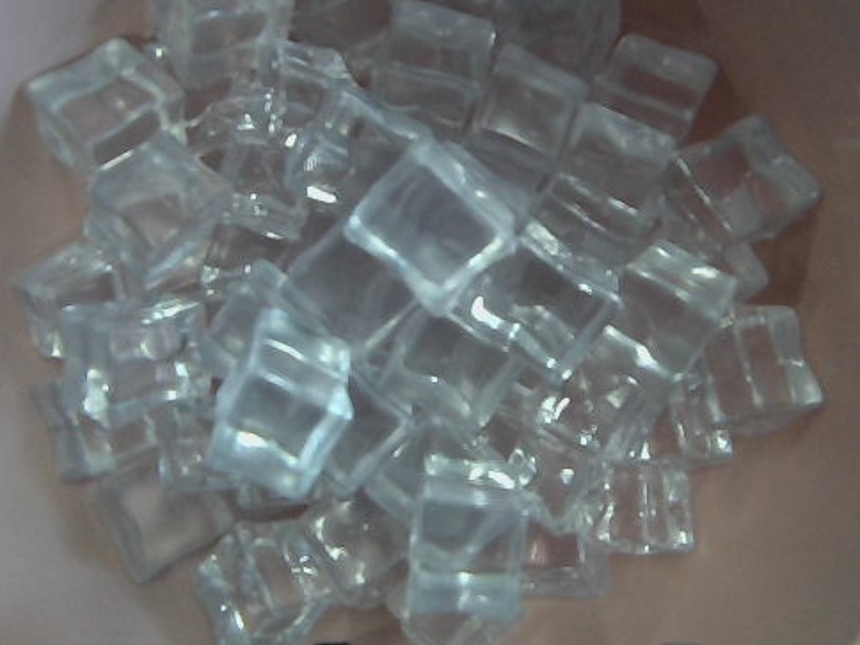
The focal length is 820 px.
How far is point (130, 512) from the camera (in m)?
0.19
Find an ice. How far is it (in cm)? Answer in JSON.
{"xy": [109, 100], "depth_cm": 17.4}
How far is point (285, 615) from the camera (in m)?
0.19
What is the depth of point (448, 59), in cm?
17.1
